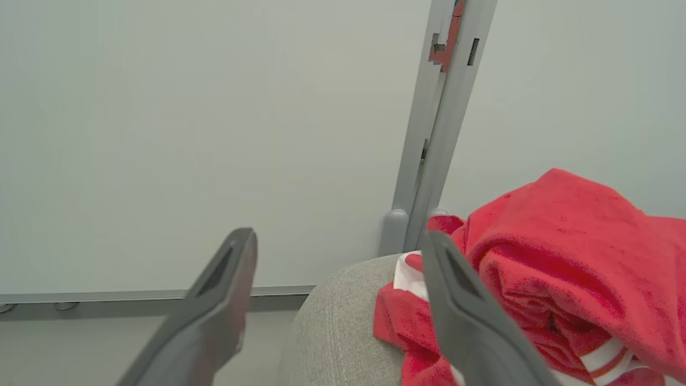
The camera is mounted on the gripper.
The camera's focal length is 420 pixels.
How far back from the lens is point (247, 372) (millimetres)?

Approximately 633 millimetres

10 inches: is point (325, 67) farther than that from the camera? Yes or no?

Yes

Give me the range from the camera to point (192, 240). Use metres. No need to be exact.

Approximately 0.62 metres

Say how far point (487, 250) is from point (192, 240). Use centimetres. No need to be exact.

Approximately 50 centimetres

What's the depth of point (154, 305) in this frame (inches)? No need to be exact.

Approximately 29 inches

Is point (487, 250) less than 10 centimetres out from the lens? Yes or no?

No

